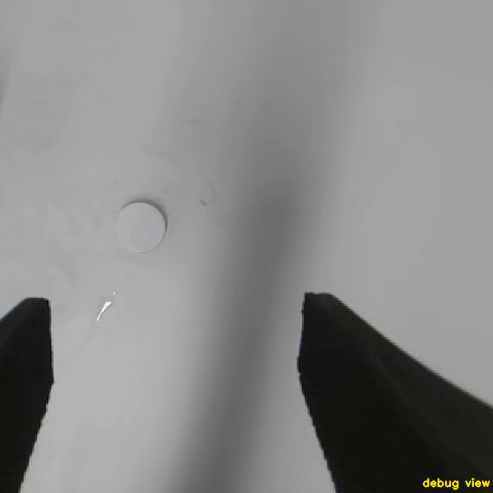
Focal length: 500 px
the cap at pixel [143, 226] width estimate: 4.1 cm.
